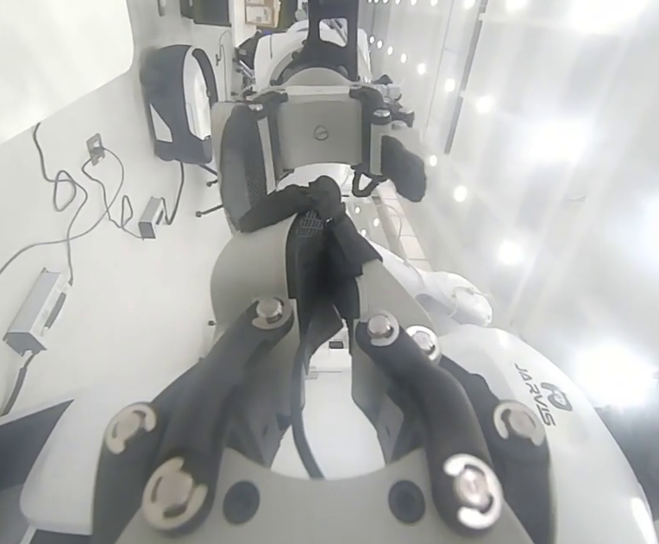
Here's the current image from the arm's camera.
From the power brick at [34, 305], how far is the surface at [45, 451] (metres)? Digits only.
1.243
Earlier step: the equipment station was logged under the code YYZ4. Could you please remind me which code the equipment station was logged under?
The equipment station was logged under the code YYZ4.
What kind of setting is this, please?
A bright, white indoor space
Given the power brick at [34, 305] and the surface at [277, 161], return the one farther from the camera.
power brick at [34, 305]
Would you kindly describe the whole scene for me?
The view looks past dark gripper linkages toward grey and black robotic equipment in a bright, mostly white room. Cables and small adapter-like boxes lie on the left, while a white rounded shell with a printed JARVIS label is on the right. Many bright lights shine along the right side.
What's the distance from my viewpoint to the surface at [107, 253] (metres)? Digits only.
1.877
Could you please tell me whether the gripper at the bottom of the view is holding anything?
The gripper does not appear to be holding any object.
